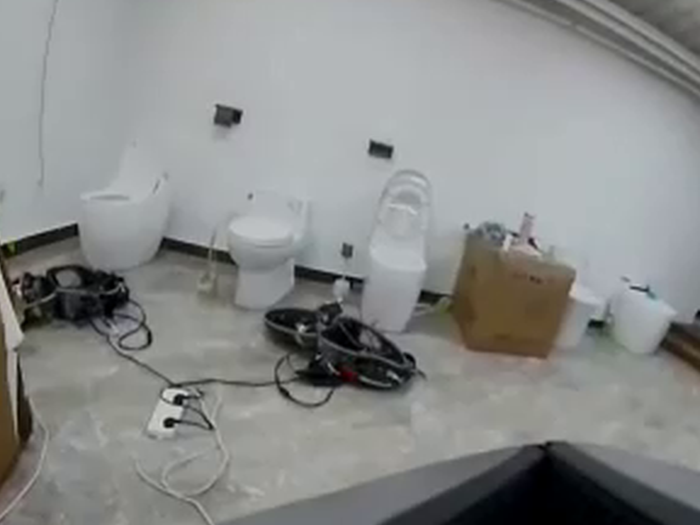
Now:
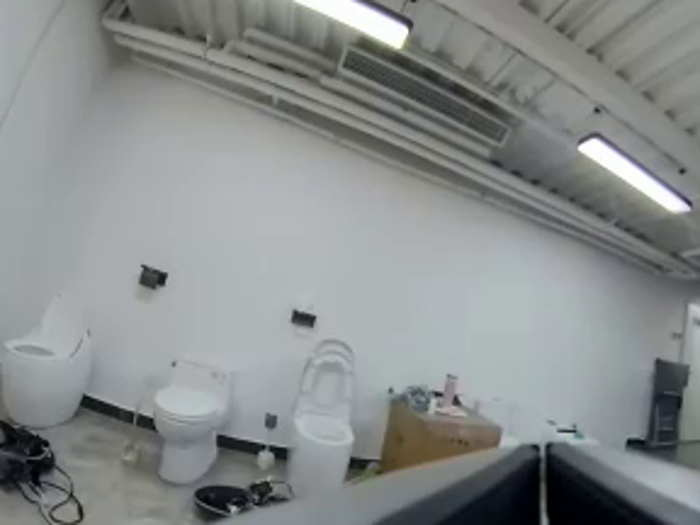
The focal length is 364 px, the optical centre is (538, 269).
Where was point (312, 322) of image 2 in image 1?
[389, 153]
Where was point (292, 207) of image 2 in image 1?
[367, 35]
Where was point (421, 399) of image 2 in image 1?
[497, 235]
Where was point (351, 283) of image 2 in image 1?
[429, 113]
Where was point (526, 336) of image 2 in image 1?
[610, 184]
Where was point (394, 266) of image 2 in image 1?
[476, 96]
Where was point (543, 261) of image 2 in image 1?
[636, 105]
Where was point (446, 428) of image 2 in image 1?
[519, 265]
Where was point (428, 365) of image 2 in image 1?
[506, 205]
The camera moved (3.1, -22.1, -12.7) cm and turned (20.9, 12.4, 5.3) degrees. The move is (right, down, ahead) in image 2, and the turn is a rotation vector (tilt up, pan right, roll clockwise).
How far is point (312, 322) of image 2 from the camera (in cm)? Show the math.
In image 1: (389, 153)
Lens distortion: too large to triangulate
Depth ≈ 237.9 cm
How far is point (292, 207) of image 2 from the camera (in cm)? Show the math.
In image 1: (367, 35)
Lens distortion: too large to triangulate
Depth ≈ 236.7 cm
